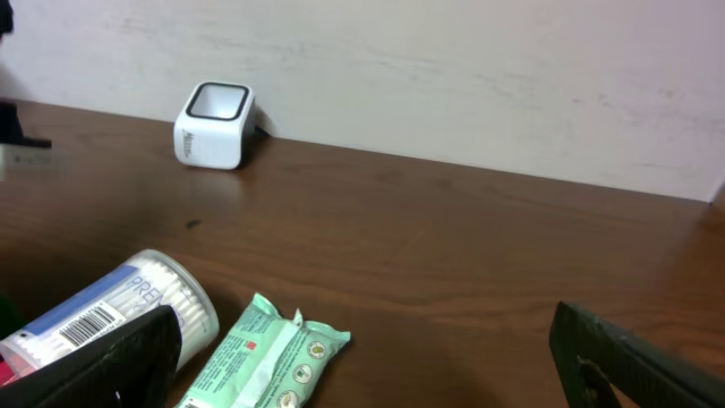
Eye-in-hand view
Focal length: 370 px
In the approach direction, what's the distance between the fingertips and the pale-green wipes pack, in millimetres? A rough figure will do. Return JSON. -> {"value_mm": 92}
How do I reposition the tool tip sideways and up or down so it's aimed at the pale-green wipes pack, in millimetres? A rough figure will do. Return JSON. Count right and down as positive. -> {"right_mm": -62, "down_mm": 121}
